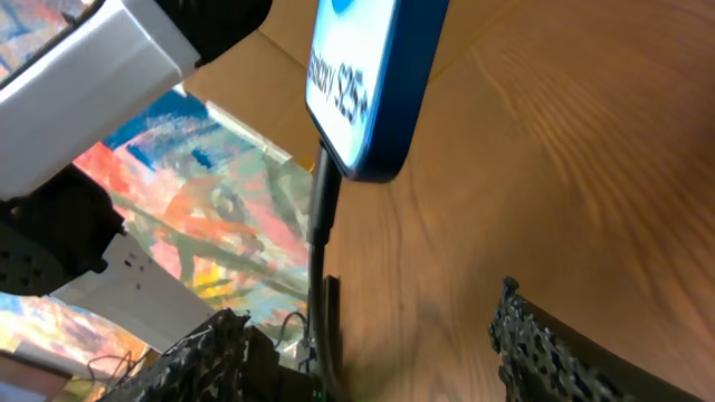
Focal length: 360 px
**Depth to the point at column 76, row 191, please. [m]**
0.314

**distance from the point at column 76, row 191 to the point at column 641, row 70 in m?**
0.582

**I'd like to know which is nearer the camera: the point at column 571, row 345 or the point at column 634, row 250.**
point at column 571, row 345

**Can you tell how far the point at column 44, row 97 is from the camera in m?**
0.219

**How far is the point at column 641, row 70 from me, looking through this camera in m?**
0.396

**From the camera, how far is the point at column 550, row 122 in m?**
0.459

**What distance is the point at column 489, row 380 from the camera at in m?**
0.084

